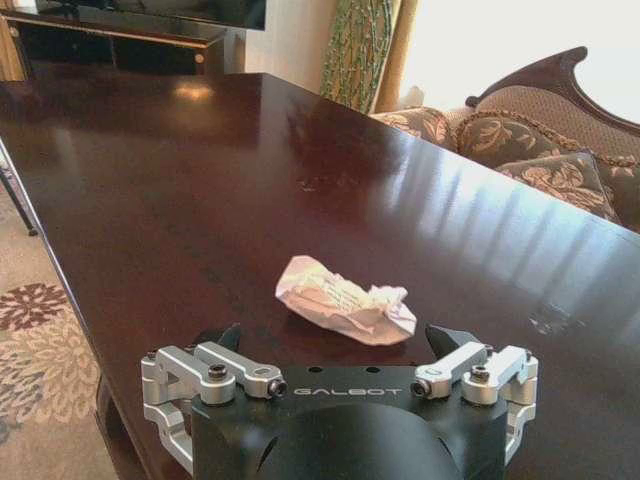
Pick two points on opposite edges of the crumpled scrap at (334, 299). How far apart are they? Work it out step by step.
True size: about 8.2 cm
Edges: (278, 280), (415, 326)
Size in the image = sqrt((415 - 278)^2 + (326 - 280)^2) = 145 px
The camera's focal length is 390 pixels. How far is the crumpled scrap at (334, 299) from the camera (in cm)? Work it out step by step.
Depth = focal length * true size / size in the image = 390 * 8.2 / 145 = 22.1 cm
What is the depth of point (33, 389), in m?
1.013
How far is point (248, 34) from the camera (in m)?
2.305
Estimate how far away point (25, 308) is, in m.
1.234
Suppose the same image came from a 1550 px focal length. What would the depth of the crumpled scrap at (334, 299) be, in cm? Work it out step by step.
Depth = focal length * true size / size in the image = 1550 * 8.2 / 145 = 87.7 cm
